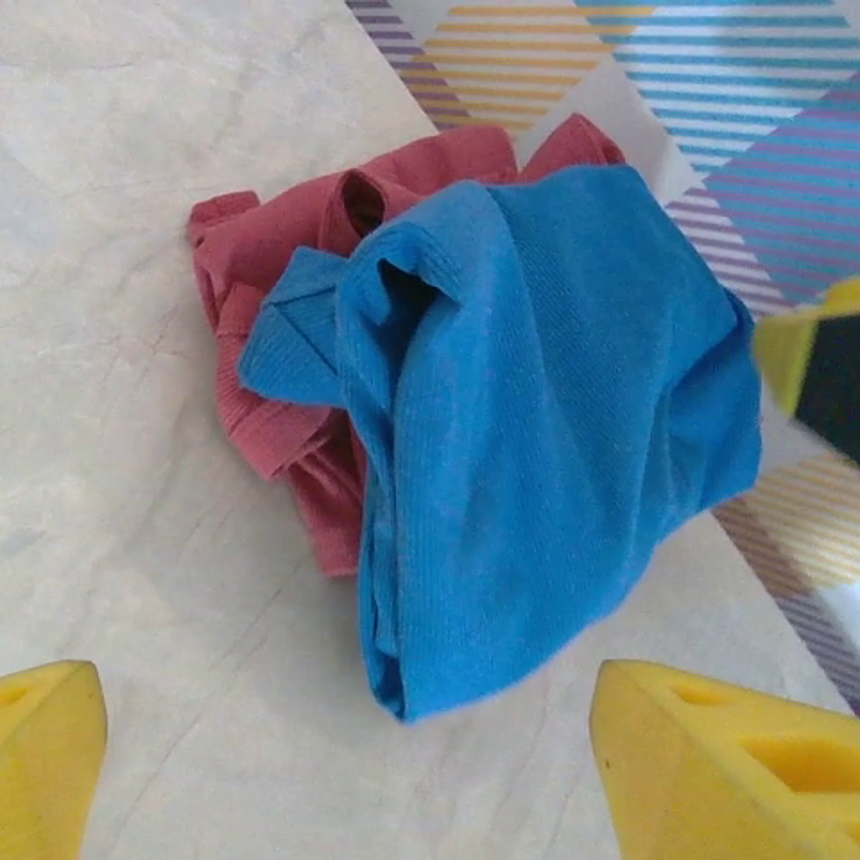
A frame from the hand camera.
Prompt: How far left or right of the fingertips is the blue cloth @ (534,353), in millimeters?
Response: 56 mm to the right

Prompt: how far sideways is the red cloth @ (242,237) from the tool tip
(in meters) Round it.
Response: 0.03 m to the left

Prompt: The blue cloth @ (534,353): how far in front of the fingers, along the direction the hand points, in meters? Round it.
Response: 0.13 m

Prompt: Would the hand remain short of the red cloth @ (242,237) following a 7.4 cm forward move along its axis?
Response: yep

